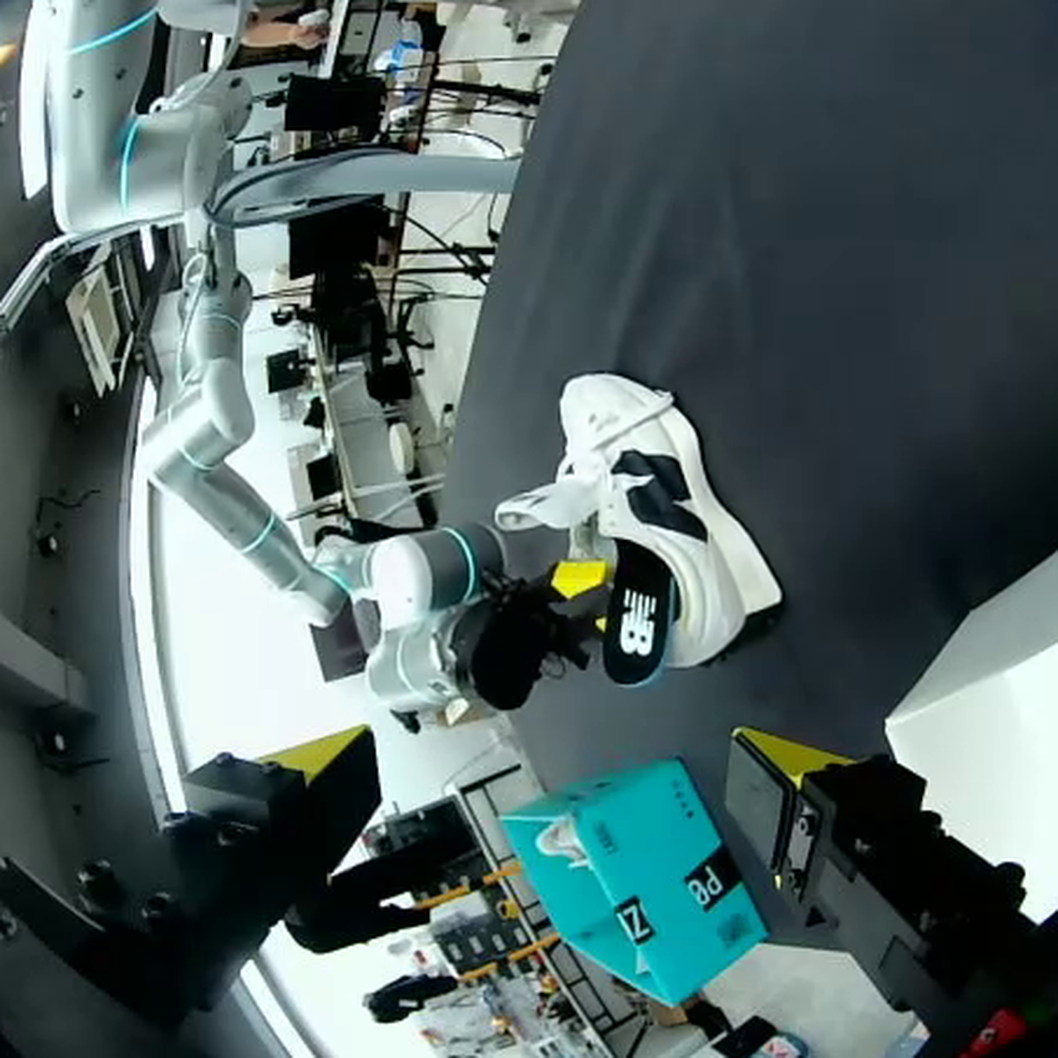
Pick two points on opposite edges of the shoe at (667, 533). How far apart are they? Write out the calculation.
Physical size ~ 21.1 cm
Edge pixels: (568, 448), (758, 611)
Size in the image = sqrt((758 - 568)**2 + (611 - 448)**2) = 250 px
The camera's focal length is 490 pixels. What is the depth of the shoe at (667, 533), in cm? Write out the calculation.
Depth = focal length * physical size / size in the image = 490 * 21.1 / 250 = 41.4 cm
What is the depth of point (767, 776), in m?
0.076
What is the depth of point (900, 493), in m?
0.254
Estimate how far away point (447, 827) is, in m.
2.471
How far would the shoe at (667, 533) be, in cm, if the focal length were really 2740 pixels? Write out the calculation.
Depth = focal length * physical size / size in the image = 2740 * 21.1 / 250 = 231.3 cm
